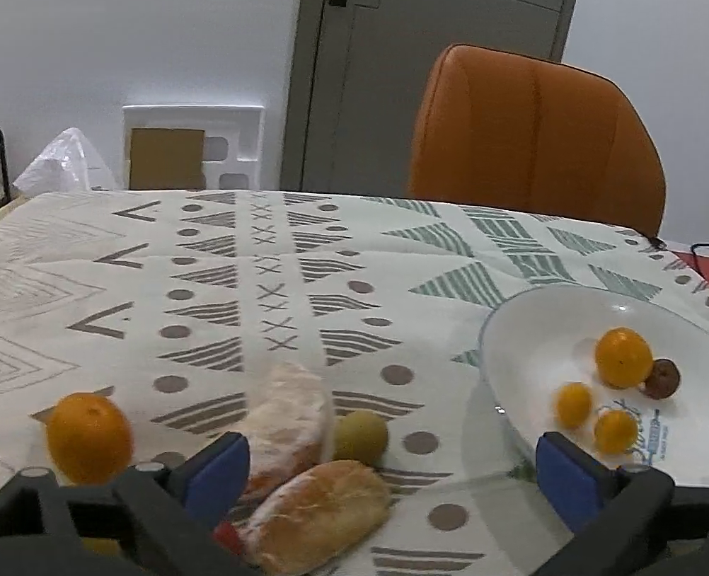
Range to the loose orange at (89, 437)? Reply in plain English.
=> The camera is separated from the loose orange at (89, 437) by 0.196 meters.
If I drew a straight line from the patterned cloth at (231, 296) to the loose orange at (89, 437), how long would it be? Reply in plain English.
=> distance from the patterned cloth at (231, 296) to the loose orange at (89, 437) is roughly 0.165 meters
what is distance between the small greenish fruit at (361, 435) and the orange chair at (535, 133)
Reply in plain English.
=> A straight line from the small greenish fruit at (361, 435) to the orange chair at (535, 133) would be 0.700 meters long.
